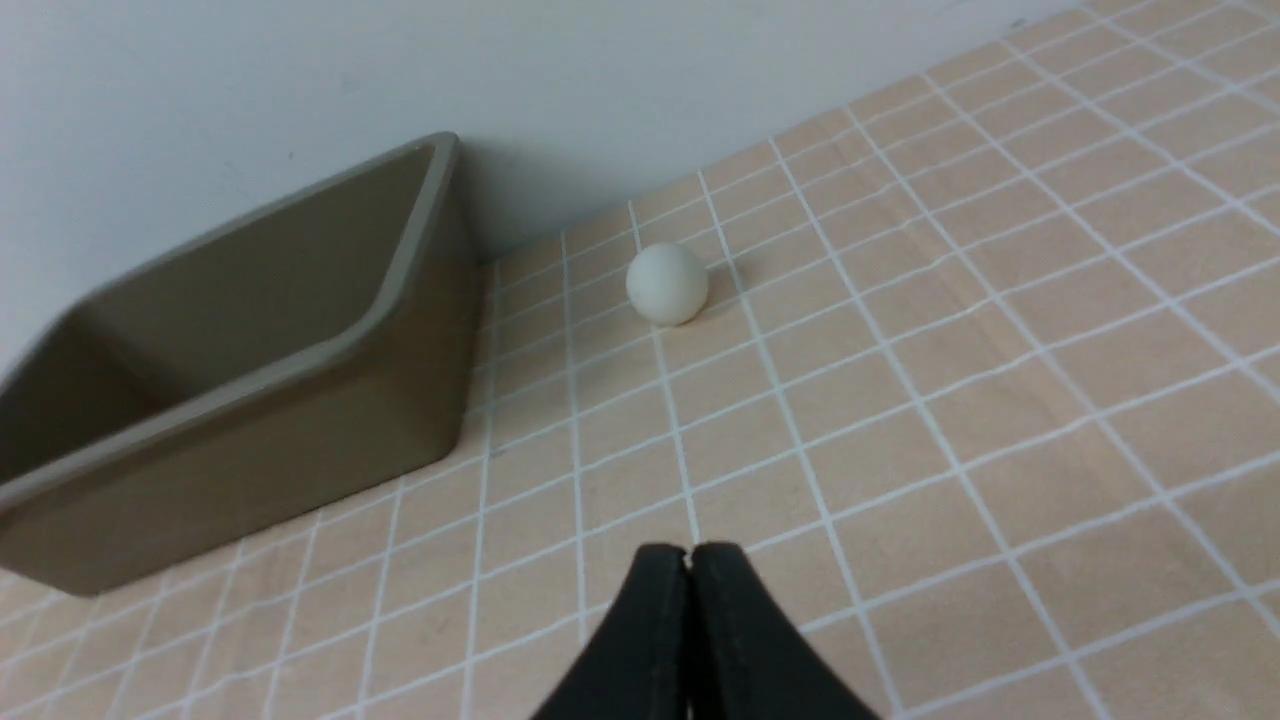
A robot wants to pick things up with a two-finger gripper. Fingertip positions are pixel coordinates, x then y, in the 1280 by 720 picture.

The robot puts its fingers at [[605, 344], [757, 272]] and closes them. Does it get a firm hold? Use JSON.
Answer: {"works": true}

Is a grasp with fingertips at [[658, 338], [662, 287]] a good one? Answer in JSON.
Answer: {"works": true}

